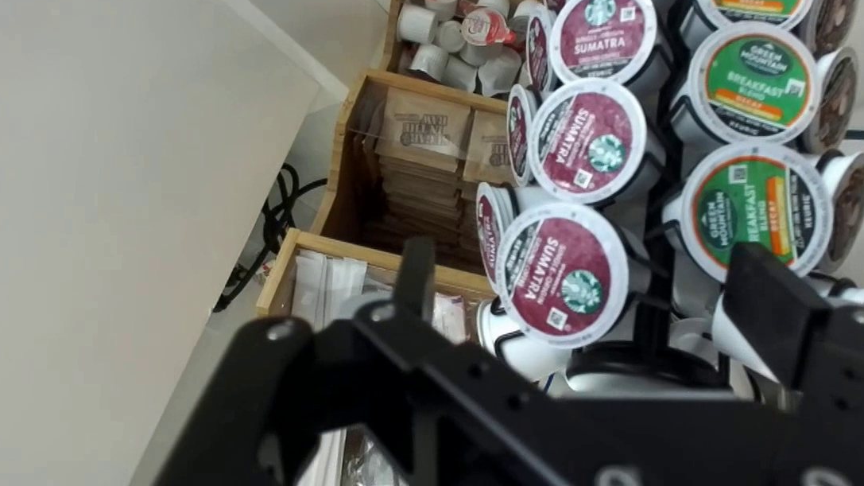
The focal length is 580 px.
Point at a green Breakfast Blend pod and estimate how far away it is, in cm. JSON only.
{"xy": [757, 203], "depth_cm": 19.8}
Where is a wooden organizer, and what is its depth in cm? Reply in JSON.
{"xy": [362, 84], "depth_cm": 42.3}
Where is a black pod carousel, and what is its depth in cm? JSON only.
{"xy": [653, 331], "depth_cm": 22.9}
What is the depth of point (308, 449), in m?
0.109
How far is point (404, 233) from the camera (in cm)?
52.7
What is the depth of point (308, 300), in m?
0.378
